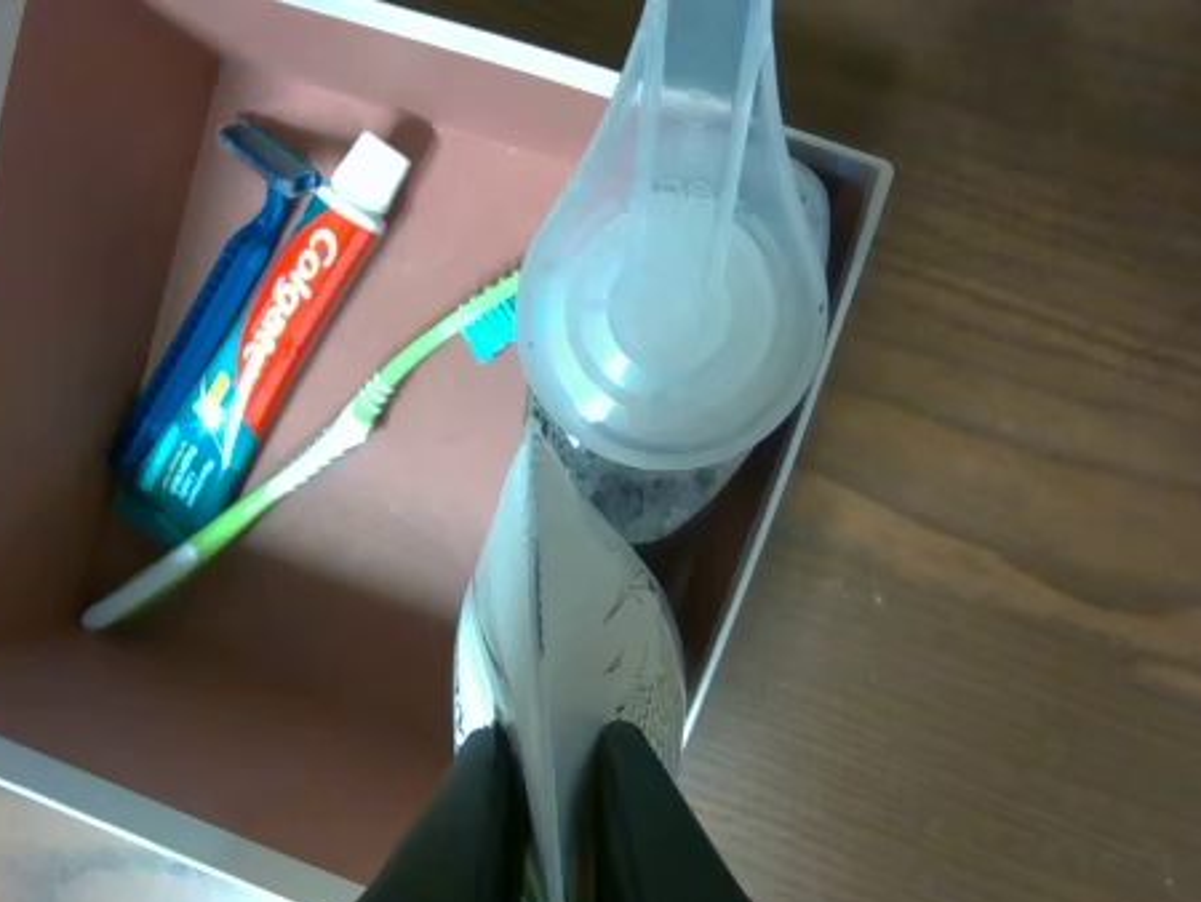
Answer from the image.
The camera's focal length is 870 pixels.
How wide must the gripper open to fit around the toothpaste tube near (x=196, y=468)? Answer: Probably around 22 millimeters.
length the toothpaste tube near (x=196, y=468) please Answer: Looks like 143 millimeters.
